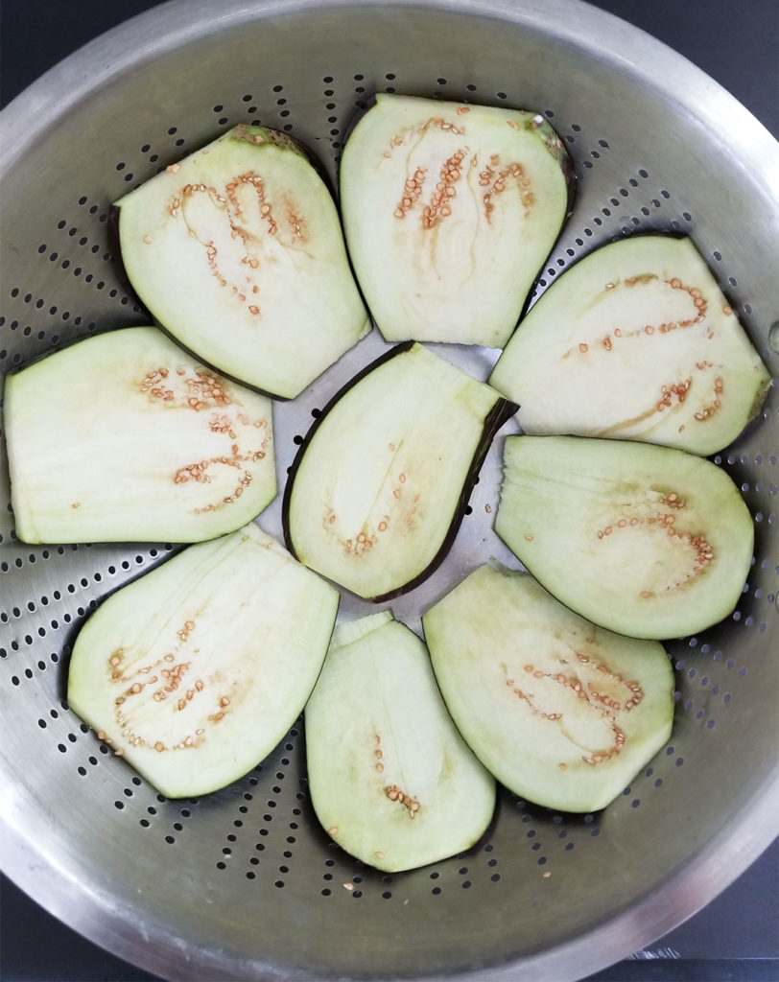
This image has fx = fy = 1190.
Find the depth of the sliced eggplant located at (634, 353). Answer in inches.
16.6 inches

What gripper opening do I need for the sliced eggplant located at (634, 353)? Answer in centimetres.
7.2 centimetres

